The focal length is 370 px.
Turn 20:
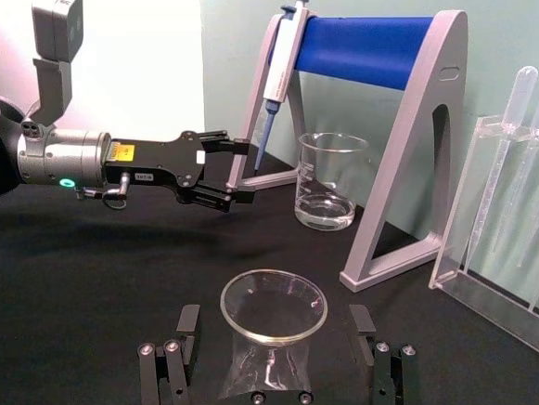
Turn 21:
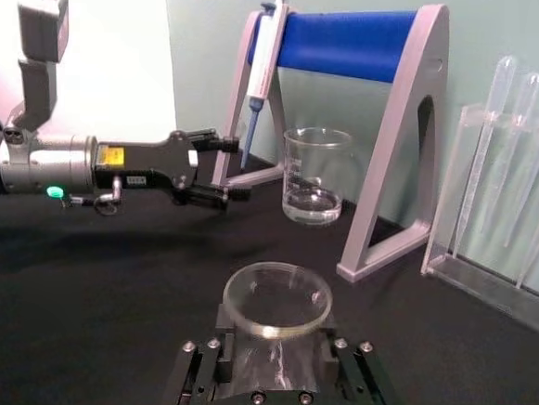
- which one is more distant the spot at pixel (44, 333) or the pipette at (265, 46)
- The pipette at (265, 46).
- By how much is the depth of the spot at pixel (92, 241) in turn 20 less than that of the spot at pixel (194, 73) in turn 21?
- 47.2 centimeters.
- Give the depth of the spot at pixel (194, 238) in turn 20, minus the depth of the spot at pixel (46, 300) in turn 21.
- 12.0 centimeters.
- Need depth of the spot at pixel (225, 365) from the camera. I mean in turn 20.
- Approximately 29.6 centimeters.
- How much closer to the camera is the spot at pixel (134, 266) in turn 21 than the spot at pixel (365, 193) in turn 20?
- 17.3 centimeters.
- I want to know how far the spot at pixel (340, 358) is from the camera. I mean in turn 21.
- Approximately 13.5 centimeters.
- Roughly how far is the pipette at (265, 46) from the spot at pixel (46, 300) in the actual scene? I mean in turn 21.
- Approximately 39.2 centimeters.
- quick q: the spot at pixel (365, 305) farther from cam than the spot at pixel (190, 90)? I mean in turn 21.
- No.
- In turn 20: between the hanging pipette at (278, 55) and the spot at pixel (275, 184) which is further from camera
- The spot at pixel (275, 184).
